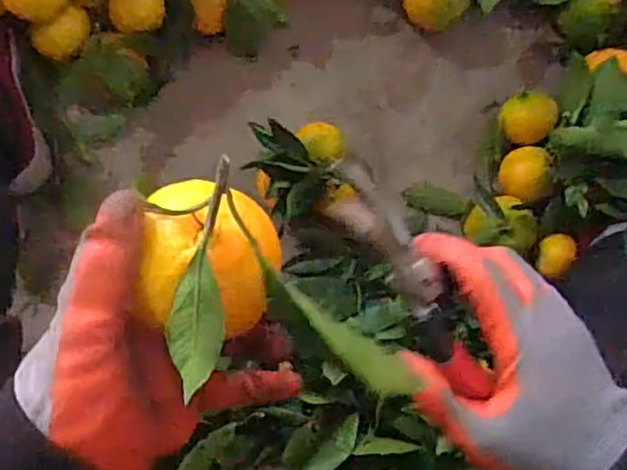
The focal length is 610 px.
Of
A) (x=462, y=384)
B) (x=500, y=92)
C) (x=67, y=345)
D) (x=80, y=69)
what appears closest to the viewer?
(x=67, y=345)

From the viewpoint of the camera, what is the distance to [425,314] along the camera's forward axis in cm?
26.5

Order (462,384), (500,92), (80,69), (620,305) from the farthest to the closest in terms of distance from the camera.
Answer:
(500,92)
(80,69)
(620,305)
(462,384)

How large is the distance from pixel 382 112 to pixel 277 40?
14.9 centimetres

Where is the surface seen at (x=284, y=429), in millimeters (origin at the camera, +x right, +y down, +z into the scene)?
(-30, 204, 623)

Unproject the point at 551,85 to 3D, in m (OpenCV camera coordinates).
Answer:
(0.280, -0.175, 0.729)

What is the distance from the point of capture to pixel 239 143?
0.733 metres

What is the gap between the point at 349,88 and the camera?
0.754 metres

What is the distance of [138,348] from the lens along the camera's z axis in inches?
10.18

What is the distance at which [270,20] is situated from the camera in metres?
0.719

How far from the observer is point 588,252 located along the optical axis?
0.642 m

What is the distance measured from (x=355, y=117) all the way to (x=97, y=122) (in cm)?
29.5

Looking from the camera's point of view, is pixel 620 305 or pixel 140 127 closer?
pixel 620 305

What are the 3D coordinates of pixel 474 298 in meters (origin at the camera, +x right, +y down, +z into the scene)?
(0.075, 0.030, 0.279)

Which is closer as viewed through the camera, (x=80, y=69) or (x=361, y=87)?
(x=80, y=69)

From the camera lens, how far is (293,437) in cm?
62.6

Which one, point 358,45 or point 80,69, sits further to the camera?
point 358,45

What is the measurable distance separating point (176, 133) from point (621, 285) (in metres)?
0.510

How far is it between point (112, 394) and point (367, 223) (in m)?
0.124

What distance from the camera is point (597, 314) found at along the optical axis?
0.620 m

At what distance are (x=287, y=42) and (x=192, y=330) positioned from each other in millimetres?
562

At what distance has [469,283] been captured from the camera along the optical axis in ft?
0.919

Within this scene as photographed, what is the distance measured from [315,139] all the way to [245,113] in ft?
0.321
